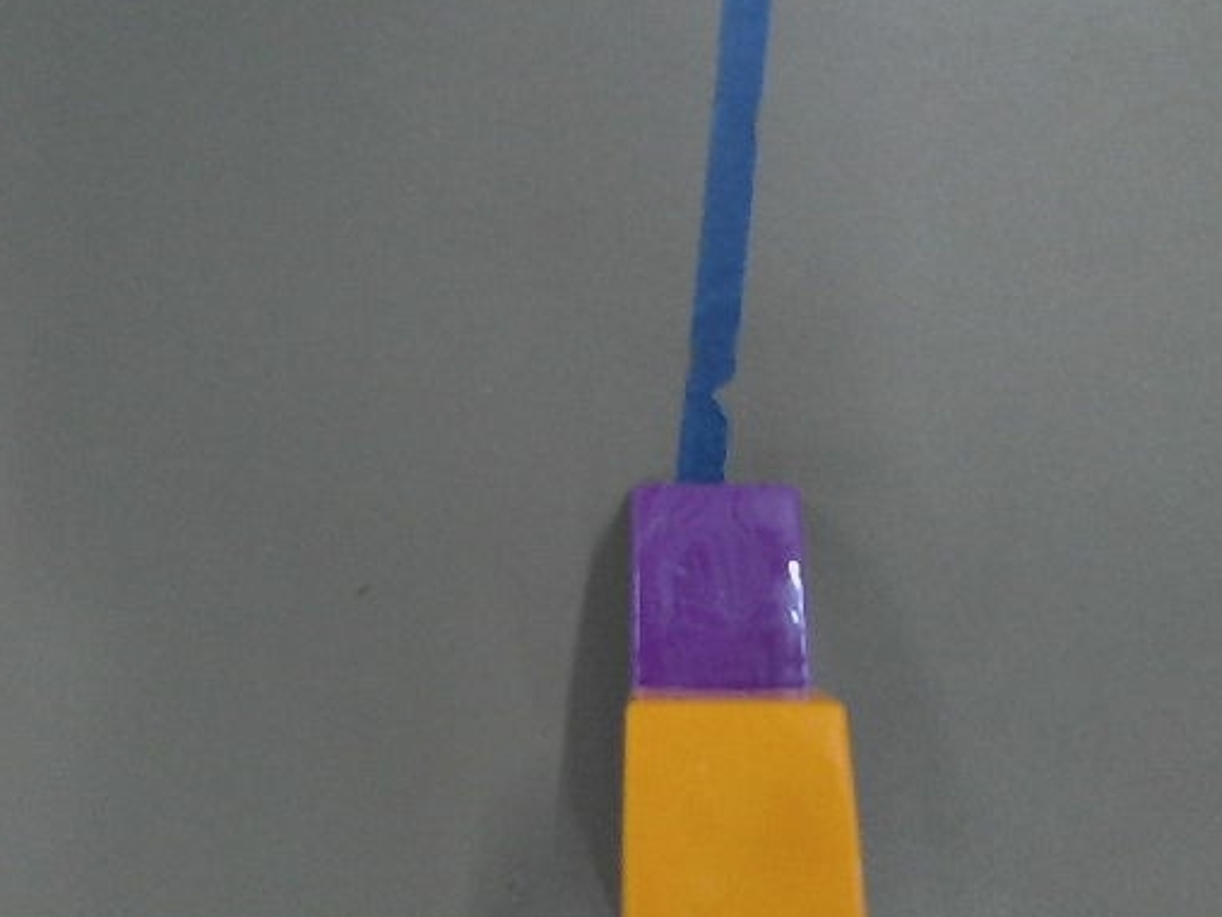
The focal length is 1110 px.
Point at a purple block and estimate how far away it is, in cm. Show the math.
Position in the image: (720, 622)
Edge pixels: (633, 587), (802, 587)
Size in pixels = 802 - 633 = 169 px
Physical size: about 3.0 cm
Distance = focal length * physical size / size in pixels = 1110 * 3.0 / 169 = 19.7 cm
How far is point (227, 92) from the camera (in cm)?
22.7
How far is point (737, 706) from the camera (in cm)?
15.8
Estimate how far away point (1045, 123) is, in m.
0.229
